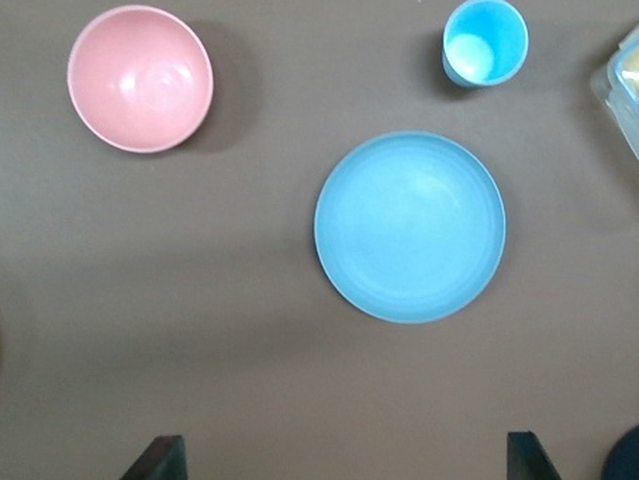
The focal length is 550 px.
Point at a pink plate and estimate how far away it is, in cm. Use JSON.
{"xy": [138, 65], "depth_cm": 54.8}
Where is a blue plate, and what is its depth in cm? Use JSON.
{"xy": [411, 218], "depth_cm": 58.8}
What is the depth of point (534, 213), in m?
0.593
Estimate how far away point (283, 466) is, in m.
0.614
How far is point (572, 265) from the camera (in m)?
0.600
